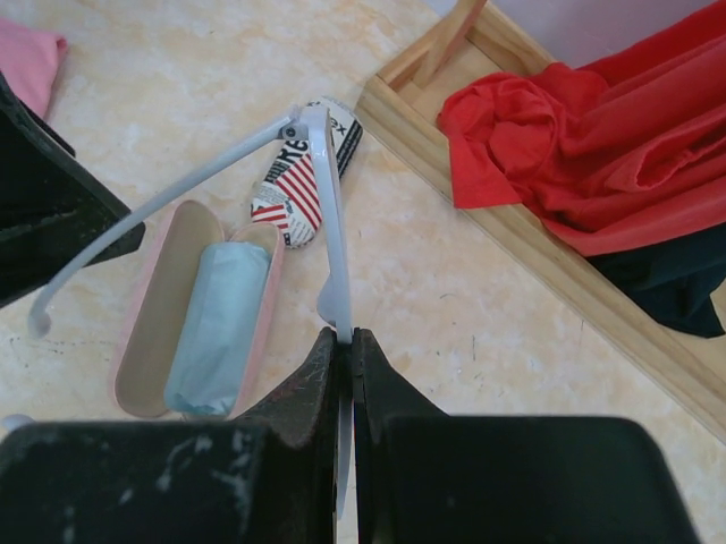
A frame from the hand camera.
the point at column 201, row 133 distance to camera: 40.4 centimetres
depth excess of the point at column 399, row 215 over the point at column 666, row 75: 13.7 centimetres
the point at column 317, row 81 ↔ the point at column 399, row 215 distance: 17.1 centimetres
